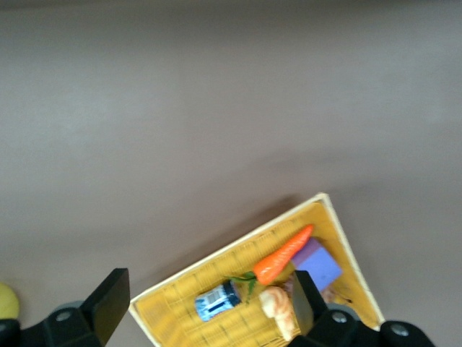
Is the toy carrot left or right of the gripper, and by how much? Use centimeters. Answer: For the toy carrot: 8.5 centimetres right.
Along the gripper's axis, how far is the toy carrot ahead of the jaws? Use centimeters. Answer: 33.0 centimetres more.
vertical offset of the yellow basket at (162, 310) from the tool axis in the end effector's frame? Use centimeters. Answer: It's 23.8 centimetres down in the gripper's frame.
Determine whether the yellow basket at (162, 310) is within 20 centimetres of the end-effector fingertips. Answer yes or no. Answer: No
